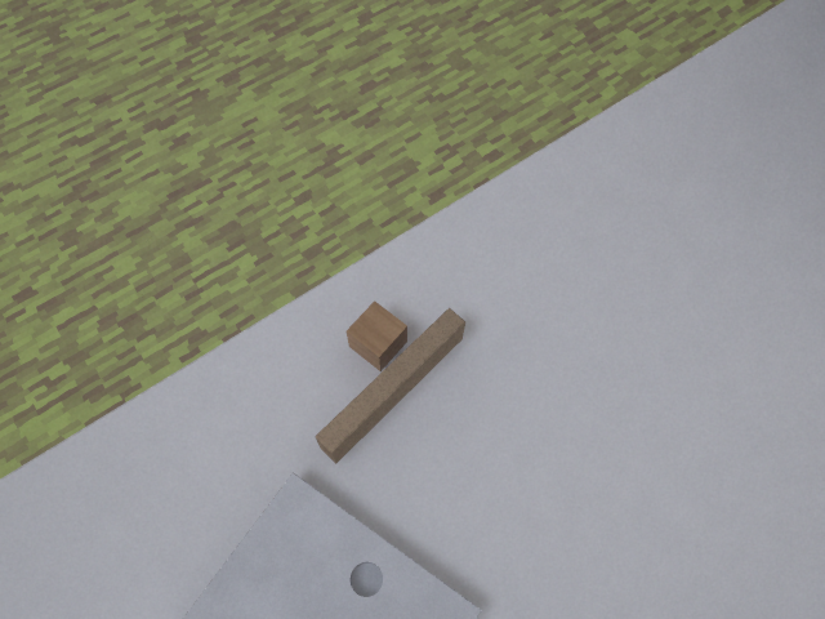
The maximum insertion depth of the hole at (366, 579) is 0.4 inches.
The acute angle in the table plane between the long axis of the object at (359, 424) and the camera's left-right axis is 46 deg.
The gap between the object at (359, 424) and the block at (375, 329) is 0.3 inches.
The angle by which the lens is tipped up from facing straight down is 24 deg.
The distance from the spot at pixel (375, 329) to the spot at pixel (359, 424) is 2.2 inches.
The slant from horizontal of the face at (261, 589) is 0 deg.
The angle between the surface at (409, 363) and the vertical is 89 deg.
